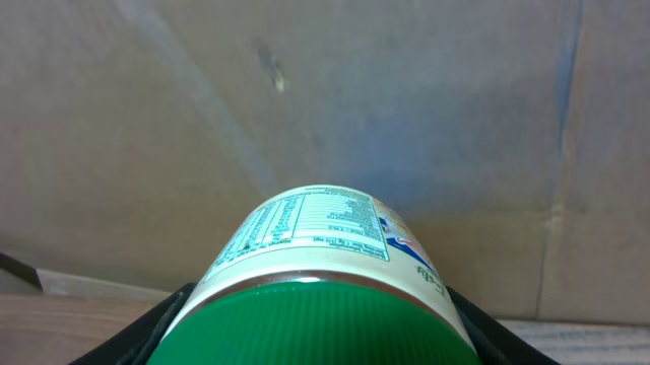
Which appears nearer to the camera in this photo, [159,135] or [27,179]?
[159,135]

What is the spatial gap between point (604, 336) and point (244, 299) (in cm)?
26.0

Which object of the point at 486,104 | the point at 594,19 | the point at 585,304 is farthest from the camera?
the point at 585,304

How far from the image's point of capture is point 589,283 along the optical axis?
0.20m

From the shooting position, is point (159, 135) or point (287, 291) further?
point (159, 135)

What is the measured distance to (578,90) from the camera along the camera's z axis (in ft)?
0.38

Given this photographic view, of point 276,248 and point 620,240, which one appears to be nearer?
point 276,248

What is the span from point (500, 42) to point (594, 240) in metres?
0.13

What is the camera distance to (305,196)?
99 mm

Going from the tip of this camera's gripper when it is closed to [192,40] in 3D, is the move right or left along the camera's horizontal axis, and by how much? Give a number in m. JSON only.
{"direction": "left", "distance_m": 0.051}

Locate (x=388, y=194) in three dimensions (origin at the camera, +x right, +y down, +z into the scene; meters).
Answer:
(0.036, 0.007, 0.177)

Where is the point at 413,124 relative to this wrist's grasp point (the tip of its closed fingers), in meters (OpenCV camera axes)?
(0.039, -0.059, 0.044)

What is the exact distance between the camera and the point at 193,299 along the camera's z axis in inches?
2.72

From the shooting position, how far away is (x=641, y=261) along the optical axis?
17.5 centimetres

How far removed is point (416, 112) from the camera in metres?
0.14

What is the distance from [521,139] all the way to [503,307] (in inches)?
6.51

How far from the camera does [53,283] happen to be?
48.8 centimetres

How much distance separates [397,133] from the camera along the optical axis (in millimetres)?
145

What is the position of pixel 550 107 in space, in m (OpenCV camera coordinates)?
(0.085, -0.027, 0.121)

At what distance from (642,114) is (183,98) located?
0.603ft

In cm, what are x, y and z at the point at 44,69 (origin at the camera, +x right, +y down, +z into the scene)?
(-13.6, -5.5, 16.0)

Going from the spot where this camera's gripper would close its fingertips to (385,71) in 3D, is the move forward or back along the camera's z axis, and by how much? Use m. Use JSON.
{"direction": "forward", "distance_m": 0.029}

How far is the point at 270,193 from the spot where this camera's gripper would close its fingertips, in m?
0.11

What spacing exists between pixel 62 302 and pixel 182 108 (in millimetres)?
468

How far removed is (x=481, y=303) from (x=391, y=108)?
19.0 centimetres

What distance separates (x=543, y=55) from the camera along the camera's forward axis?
0.354 ft

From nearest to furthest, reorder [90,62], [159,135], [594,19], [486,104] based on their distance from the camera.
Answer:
[594,19] < [486,104] < [90,62] < [159,135]
